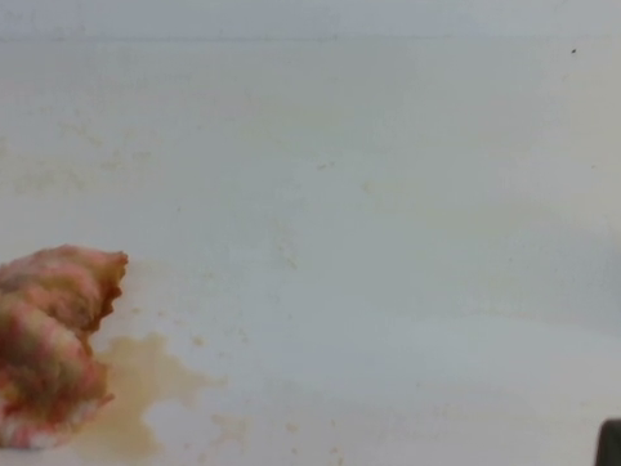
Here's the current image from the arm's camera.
### Please estimate how far the point at (334, 157) lies from the point at (266, 298).
A. 12 centimetres
B. 22 centimetres
A

### Tell me the distance between the camera and the point at (106, 37).
A. 11 centimetres
B. 54 centimetres
C. 25 centimetres
B

### What's the camera's distance to the point at (295, 305)?
A. 34 centimetres
B. 139 centimetres
C. 69 centimetres
D. 17 centimetres
A

### Depth reading at the point at (612, 93)?
A. 30 centimetres
B. 49 centimetres
B

### What's the depth to the point at (334, 157)?
A. 62 centimetres
B. 43 centimetres
C. 88 centimetres
B

### Estimate the extra distance from the camera to the point at (5, 36) compared with the point at (412, 258).
A. 10 centimetres
B. 17 centimetres
C. 6 centimetres
D. 27 centimetres
B

### depth of the point at (266, 298)
A. 19 centimetres
B. 34 centimetres
B

